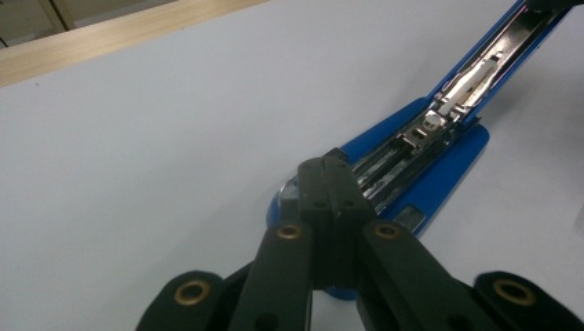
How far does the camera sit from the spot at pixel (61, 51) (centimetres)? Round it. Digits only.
26
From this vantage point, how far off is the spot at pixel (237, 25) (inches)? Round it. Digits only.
10
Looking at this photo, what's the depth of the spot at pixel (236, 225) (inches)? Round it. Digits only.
5
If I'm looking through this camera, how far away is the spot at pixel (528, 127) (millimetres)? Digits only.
190
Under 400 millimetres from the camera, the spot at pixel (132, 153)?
Yes
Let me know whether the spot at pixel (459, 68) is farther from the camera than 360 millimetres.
No
